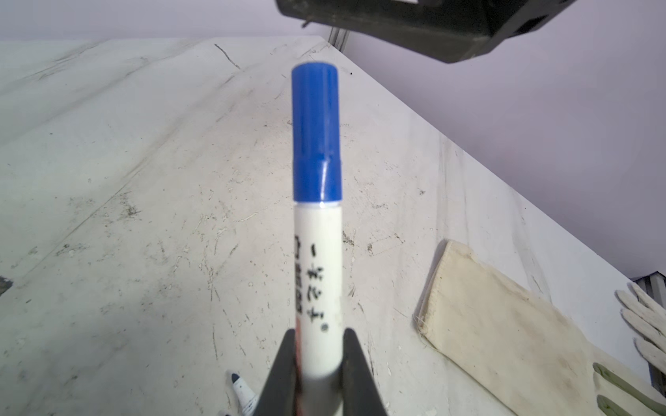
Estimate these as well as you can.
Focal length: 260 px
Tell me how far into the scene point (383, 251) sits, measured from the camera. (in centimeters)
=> approximately 28.3 centimeters
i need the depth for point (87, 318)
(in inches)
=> approximately 6.5 inches
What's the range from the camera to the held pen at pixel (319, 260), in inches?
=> approximately 2.5 inches
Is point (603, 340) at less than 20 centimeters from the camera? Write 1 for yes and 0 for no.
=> 0
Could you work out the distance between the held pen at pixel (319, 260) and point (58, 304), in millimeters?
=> approximately 200 millimeters
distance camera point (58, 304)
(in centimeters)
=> approximately 16.3 centimeters
